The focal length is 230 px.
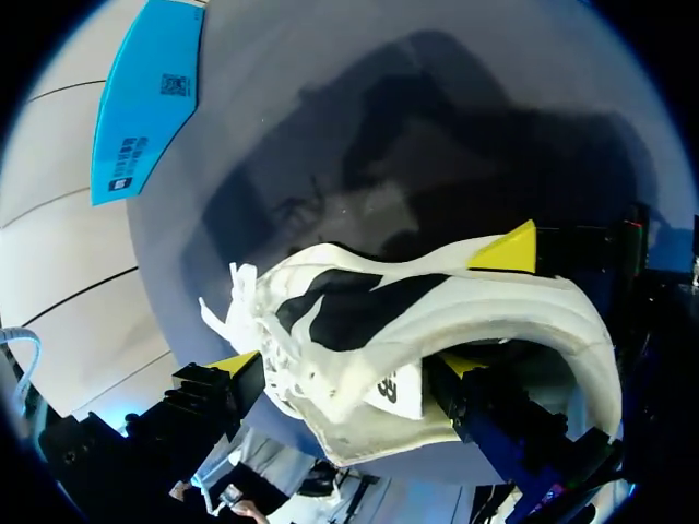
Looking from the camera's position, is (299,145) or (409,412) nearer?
(409,412)

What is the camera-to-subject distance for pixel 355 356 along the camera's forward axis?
0.083 m

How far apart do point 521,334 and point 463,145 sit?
11.6 centimetres

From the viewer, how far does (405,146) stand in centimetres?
13.4

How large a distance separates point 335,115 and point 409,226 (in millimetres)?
100

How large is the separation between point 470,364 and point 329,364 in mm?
58

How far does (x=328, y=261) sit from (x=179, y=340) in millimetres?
568

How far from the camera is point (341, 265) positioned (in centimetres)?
16.1

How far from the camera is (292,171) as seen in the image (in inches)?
6.95

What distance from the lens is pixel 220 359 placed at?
364 mm

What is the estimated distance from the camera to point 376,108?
0.133m

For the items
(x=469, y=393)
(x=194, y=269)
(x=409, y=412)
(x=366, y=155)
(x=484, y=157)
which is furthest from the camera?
(x=194, y=269)

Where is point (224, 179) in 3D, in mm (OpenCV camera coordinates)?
(-135, -96, 214)

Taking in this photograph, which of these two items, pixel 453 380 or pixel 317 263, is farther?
pixel 317 263

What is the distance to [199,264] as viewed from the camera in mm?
288

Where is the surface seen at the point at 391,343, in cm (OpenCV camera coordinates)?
(1.6, 2.7, 7.9)

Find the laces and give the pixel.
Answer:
[246, 318]

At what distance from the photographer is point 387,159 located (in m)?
0.143
